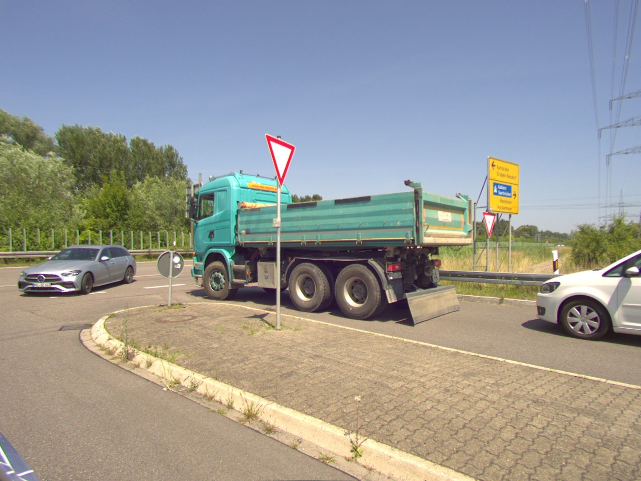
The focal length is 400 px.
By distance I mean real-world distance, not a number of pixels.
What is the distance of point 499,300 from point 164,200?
98.9 feet

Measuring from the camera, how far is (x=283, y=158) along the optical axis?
6.42m

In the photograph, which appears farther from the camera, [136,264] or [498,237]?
[136,264]

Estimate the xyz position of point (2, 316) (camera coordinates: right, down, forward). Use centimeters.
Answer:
(-687, 158, 846)

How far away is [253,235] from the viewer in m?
9.84

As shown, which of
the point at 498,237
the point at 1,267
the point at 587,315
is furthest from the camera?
the point at 1,267

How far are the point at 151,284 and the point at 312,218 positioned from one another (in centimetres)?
911

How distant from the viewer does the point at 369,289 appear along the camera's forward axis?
26.1ft

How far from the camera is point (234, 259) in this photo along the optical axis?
34.8 ft

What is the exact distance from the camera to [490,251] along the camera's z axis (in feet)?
38.9

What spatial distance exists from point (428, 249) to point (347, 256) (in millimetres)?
1753

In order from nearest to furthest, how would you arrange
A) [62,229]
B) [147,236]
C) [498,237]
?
[498,237] < [62,229] < [147,236]

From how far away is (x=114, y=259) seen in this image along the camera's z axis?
13.6 meters

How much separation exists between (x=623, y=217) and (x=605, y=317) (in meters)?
16.9

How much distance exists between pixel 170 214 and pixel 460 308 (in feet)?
96.4

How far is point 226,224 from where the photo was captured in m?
10.6

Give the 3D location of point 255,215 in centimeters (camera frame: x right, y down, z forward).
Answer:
(-160, -60, 975)

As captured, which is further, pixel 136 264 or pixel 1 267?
pixel 1 267

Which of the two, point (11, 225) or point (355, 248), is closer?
point (355, 248)

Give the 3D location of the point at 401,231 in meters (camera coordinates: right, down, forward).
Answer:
(1.48, -0.16, 7.32)

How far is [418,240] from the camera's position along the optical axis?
23.3 ft

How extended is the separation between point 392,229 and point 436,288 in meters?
1.91

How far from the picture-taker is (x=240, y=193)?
34.8 feet
